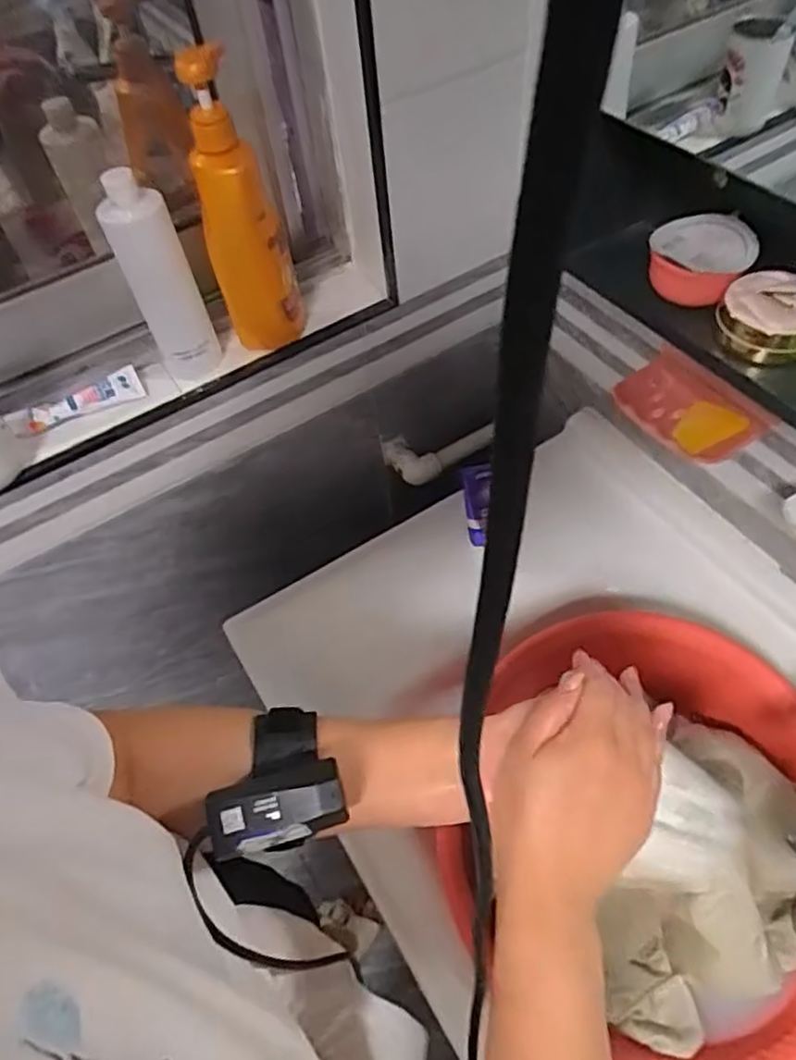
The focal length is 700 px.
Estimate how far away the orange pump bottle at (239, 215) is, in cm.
72.1
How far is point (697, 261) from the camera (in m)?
0.543
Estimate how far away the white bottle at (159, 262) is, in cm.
70.9
